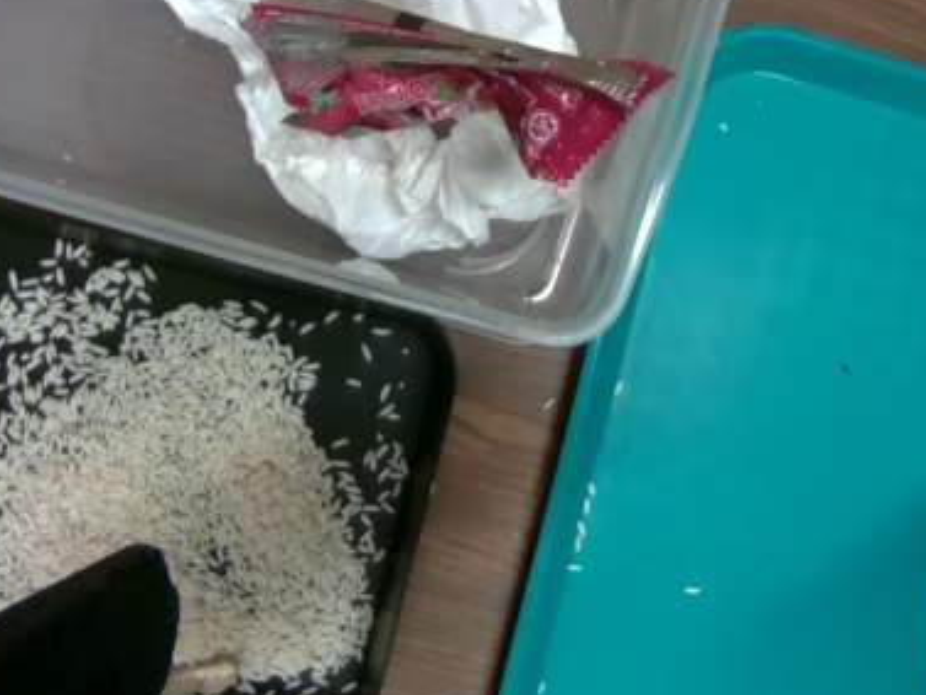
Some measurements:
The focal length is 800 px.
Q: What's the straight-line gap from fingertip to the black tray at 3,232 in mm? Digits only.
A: 293
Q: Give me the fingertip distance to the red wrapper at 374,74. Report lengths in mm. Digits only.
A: 204
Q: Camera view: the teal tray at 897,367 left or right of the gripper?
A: right
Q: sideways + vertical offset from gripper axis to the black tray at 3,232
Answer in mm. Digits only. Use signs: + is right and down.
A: (-207, 32)
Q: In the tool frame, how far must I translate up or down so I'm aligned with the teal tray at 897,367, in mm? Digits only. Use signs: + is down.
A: 96
